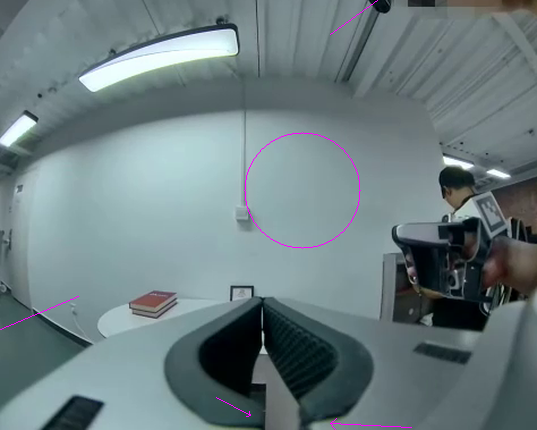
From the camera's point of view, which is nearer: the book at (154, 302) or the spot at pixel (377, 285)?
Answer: the book at (154, 302)
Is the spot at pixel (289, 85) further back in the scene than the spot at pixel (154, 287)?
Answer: yes
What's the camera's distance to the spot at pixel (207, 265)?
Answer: 1.083 m
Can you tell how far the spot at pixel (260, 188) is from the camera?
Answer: 1.172 m
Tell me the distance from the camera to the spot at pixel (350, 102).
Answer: 1.325 m
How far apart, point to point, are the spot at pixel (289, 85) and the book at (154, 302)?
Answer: 1.915 m
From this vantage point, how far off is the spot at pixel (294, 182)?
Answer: 1.188 m
